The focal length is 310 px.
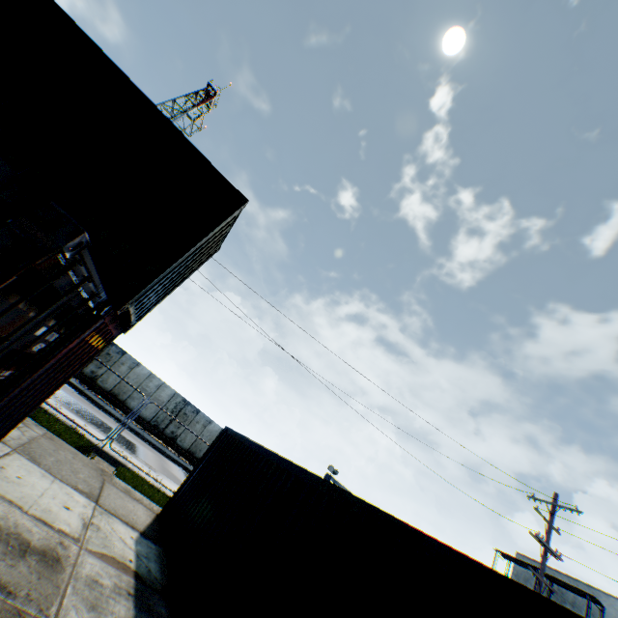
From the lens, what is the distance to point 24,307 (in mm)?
2508

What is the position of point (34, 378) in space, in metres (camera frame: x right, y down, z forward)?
(-3.54, 0.89, 3.98)

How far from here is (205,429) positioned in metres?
25.2

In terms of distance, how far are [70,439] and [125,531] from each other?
14.5ft

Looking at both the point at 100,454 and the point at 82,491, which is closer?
the point at 82,491

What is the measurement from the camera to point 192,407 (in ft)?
82.4

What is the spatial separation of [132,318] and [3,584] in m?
3.85

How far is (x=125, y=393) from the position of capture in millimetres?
23141

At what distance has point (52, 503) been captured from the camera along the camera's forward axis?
18.8ft

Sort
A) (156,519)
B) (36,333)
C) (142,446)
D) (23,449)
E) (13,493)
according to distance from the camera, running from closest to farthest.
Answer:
(36,333)
(13,493)
(23,449)
(156,519)
(142,446)

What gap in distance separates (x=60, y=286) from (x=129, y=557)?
6.04m

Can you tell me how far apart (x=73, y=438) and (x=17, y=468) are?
454cm

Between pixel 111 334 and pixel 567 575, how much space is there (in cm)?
3559

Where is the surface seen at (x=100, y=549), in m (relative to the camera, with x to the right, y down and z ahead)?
(-3.69, 4.27, 5.48)

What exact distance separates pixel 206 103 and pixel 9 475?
48.0m

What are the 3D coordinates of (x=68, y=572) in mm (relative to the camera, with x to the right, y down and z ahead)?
(-3448, 3766, 4422)

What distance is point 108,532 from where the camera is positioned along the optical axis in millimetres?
6199

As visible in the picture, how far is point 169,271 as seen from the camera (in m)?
5.38

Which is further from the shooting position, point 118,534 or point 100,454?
point 100,454

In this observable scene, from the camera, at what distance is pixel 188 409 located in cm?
2494

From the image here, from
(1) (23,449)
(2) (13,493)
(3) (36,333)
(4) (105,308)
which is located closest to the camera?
(3) (36,333)

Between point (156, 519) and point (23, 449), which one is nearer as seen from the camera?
point (23, 449)

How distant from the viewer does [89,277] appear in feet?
9.80
